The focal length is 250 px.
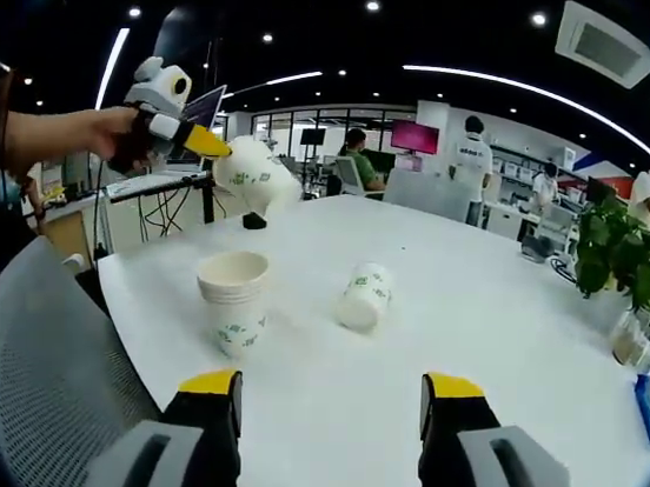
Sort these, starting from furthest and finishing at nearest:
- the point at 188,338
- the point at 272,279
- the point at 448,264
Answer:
the point at 448,264 > the point at 272,279 > the point at 188,338

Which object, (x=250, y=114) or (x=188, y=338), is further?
(x=250, y=114)

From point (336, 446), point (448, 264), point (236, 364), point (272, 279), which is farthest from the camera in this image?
point (448, 264)

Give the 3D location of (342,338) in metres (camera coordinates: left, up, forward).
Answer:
(-0.022, -0.121, 0.301)

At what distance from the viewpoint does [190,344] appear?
254mm

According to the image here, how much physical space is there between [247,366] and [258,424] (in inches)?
2.94

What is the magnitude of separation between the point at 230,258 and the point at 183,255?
292 mm

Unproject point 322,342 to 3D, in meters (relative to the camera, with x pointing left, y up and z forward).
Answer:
(0.004, -0.122, 0.289)

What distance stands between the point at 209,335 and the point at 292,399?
13.9 centimetres

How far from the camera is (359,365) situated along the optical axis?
258 mm

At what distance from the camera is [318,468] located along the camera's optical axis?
0.138 metres

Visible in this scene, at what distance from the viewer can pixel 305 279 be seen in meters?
0.439

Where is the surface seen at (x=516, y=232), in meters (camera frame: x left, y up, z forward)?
(-2.080, 0.151, 2.125)

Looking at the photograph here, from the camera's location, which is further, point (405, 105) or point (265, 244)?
point (405, 105)

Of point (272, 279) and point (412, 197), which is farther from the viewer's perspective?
point (412, 197)

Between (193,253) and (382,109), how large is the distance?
18.124 ft

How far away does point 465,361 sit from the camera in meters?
0.260

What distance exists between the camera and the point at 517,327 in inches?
12.74

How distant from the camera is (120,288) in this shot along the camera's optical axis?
0.327m

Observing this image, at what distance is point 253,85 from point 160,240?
16.999 ft

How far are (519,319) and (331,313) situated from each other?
0.359 metres

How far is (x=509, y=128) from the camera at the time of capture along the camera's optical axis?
3466mm

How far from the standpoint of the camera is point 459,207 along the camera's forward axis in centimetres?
105.8
